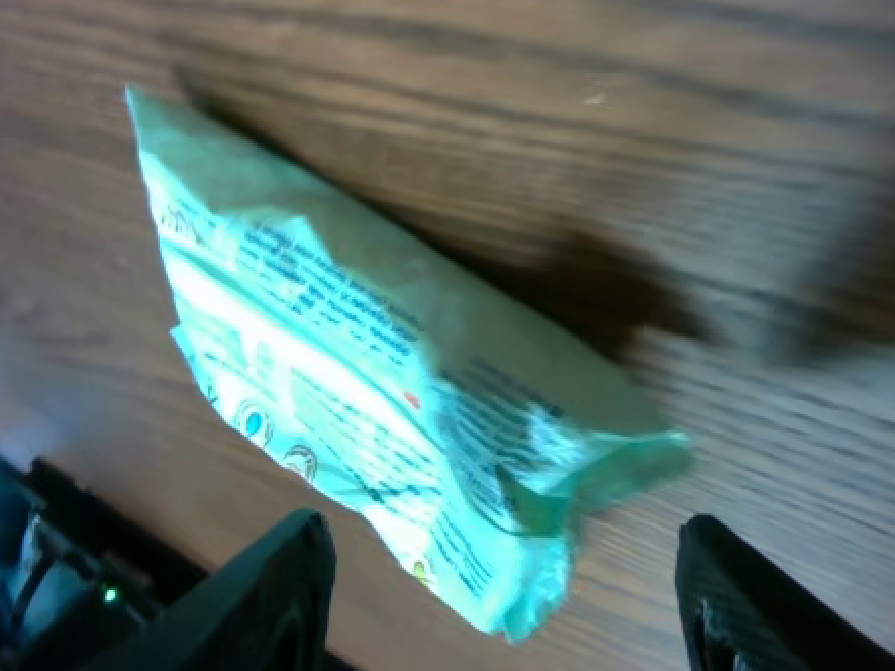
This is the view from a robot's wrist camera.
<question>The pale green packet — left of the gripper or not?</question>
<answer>yes</answer>
